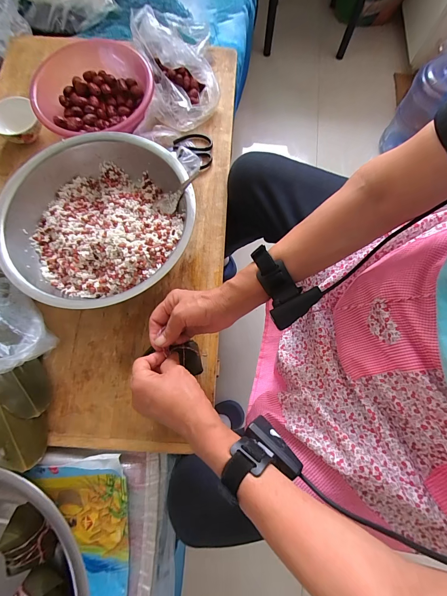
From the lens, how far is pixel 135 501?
0.43 m

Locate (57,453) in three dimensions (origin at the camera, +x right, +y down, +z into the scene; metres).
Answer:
(-0.256, 0.240, 0.442)

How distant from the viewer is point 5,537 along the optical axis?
1.251ft

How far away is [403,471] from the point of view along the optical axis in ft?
1.01

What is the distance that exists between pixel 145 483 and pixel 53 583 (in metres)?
0.17

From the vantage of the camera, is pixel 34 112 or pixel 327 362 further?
pixel 34 112

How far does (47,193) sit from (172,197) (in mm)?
239

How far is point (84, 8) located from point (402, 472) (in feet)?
3.76

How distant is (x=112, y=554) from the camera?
42.3cm

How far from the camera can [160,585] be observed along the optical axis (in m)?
0.41

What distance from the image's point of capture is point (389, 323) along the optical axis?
0.31 meters

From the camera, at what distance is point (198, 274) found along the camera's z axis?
52.1 centimetres

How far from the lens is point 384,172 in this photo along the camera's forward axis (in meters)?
0.28

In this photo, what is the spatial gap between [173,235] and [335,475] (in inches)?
15.92

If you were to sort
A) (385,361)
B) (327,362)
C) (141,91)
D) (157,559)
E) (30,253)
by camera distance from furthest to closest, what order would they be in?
1. (141,91)
2. (30,253)
3. (157,559)
4. (327,362)
5. (385,361)

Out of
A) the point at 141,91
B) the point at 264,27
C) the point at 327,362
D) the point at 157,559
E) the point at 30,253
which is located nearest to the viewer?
the point at 327,362

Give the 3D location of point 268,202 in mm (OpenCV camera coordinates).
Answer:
(74, -158, 470)

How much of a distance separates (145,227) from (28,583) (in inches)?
21.41

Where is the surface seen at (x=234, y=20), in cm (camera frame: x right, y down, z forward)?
(2.9, -73.3, 75.4)

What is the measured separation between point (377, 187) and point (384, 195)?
11 mm

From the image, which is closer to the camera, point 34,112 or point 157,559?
point 157,559

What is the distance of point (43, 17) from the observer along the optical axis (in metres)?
0.69
